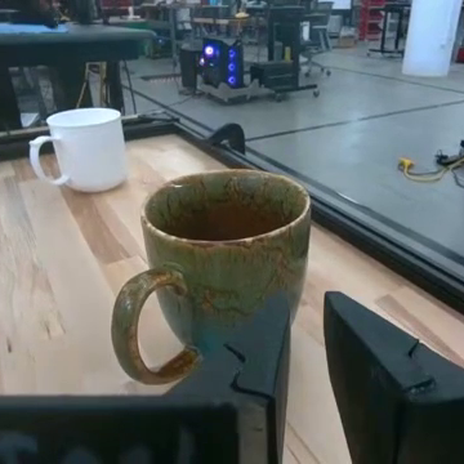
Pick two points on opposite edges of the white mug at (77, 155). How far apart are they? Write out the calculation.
Actual size ≈ 10.5 cm
Edges: (77, 110), (77, 190)
Size in pixels = 190 - 110 = 80 px
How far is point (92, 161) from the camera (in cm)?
51.1
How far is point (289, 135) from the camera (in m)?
3.931
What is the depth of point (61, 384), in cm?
27.0
